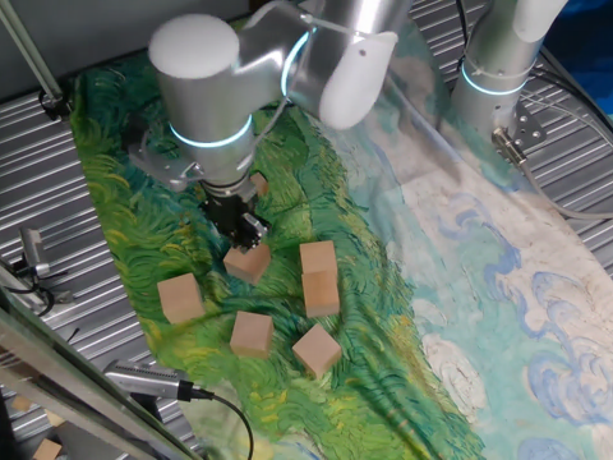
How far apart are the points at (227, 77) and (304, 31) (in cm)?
10.5
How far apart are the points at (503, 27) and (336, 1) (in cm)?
42.8
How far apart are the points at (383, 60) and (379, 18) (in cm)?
5.3
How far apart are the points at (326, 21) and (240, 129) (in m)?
0.17
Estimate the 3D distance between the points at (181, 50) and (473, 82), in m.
0.65
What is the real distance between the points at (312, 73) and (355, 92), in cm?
5.3
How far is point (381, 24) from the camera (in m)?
0.63
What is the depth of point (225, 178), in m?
0.77
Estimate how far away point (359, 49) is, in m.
0.64
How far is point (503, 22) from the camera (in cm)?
95.0
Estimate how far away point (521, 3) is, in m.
0.89
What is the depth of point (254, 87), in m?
0.68
